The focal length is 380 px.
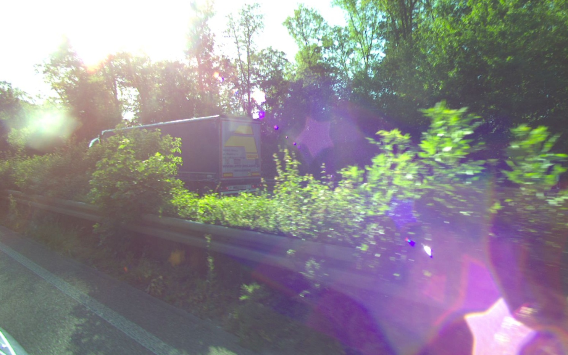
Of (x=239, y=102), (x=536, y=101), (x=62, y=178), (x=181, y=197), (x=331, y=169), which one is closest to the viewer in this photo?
(x=181, y=197)

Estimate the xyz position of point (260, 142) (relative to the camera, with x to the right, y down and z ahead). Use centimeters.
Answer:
(-100, -151, 1695)

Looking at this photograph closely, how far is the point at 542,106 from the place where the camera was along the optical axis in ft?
49.7

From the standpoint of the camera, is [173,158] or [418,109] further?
[418,109]

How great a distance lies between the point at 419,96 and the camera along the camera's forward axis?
20.0 meters

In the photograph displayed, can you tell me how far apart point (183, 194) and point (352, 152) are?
1781 centimetres

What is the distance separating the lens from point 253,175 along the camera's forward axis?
16646 millimetres

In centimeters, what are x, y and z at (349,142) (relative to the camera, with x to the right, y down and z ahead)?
(418, -217, 2395)

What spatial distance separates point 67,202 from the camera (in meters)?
7.95

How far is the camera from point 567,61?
52.0ft

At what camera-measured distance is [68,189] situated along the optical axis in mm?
8295

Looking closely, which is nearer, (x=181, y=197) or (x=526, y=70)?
(x=181, y=197)

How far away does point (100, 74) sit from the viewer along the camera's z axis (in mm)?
56572

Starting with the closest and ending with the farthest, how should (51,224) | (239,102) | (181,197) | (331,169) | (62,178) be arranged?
(181,197)
(62,178)
(51,224)
(331,169)
(239,102)

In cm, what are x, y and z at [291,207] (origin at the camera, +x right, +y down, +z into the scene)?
(35, 123, 1640)

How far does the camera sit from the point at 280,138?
17.8 meters

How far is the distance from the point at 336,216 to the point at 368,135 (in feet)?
34.2

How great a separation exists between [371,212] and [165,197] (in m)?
9.45

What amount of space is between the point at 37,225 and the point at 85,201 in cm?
352

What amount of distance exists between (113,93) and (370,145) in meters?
48.8

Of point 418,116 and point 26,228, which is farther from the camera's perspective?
point 418,116

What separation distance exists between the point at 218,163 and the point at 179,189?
11.1 meters

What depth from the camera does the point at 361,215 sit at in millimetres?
13189
